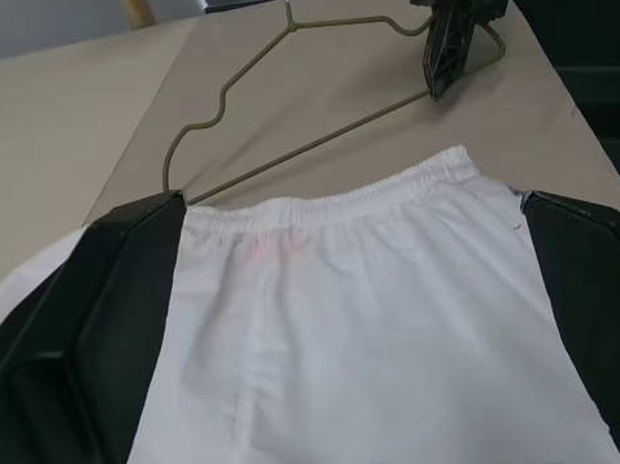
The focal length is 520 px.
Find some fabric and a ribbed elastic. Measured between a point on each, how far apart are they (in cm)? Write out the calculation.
Fabric: pixel (361, 330), depth ≈ 25.6 cm
Ribbed elastic: pixel (451, 167), depth ≈ 31.2 cm
Offset in the image plane ≈ 10.3 cm
Depth offset = 31.2 - 25.6 = 5.6 cm
Distance = √(offset in the image plane² + depth offset²) = √(10.3² + 5.6²) = 11.7 cm
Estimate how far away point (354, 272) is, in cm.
28.5
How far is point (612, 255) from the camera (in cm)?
7.7
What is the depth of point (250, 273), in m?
0.299
